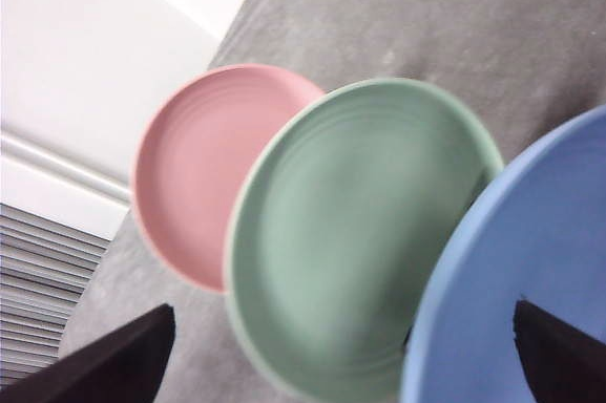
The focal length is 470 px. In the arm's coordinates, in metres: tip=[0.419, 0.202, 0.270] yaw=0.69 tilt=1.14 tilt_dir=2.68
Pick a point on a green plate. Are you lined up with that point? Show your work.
Green plate: pixel (353, 200)
Spot straight below the gripper: (422, 351)
Error right in the image: about -0.076 m
Error up in the image: about 0.123 m
Image right, in the arm's axes = (cos(yaw), sin(yaw)) = (cos(0.69), sin(0.69)) = (0.771, 0.637)
Image up, in the arm's axes = (-sin(yaw), cos(yaw)) = (-0.637, 0.771)
Move = error right * image right + error up * image up = -0.076 * (0.771, 0.637) + 0.123 * (-0.637, 0.771) = (-0.137, 0.046) m
Target = tip + move = (0.419, 0.202) + (-0.137, 0.046) = (0.282, 0.248) m
Distance to move = sqrt((-0.137)^2 + 0.046^2) = 0.145 m
Lined up (within 0.02 m)? 0.145 >= 0.02, so no
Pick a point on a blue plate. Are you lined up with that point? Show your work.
Blue plate: pixel (568, 234)
Spot straight below the gripper: (422, 351)
Error right in the image: about 0.037 m
Error up in the image: about 0.055 m
Image right, in the arm's axes = (cos(yaw), sin(yaw)) = (cos(0.69), sin(0.69)) = (0.771, 0.637)
Image up, in the arm's axes = (-sin(yaw), cos(yaw)) = (-0.637, 0.771)
Move = error right * image right + error up * image up = 0.037 * (0.771, 0.637) + 0.055 * (-0.637, 0.771) = (-0.007, 0.066) m
Target = tip + move = (0.419, 0.202) + (-0.007, 0.066) = (0.412, 0.268) m
Distance to move = sqrt((-0.007)^2 + 0.066^2) = 0.066 m
Lined up (within 0.02 m)? 0.066 >= 0.02, so no
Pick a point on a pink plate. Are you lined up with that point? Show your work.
Pink plate: pixel (202, 143)
Spot straight below the gripper: (422, 351)
Error right in the image: about -0.217 m
Error up in the image: about 0.229 m
Image right, in the arm's axes = (cos(yaw), sin(yaw)) = (cos(0.69), sin(0.69)) = (0.771, 0.637)
Image up, in the arm's axes = (-sin(yaw), cos(yaw)) = (-0.637, 0.771)
Move = error right * image right + error up * image up = -0.217 * (0.771, 0.637) + 0.229 * (-0.637, 0.771) = (-0.313, 0.038) m
Target = tip + move = (0.419, 0.202) + (-0.313, 0.038) = (0.106, 0.240) m
Distance to move = sqrt((-0.313)^2 + 0.038^2) = 0.315 m
Lined up (within 0.02 m)? 0.315 >= 0.02, so no
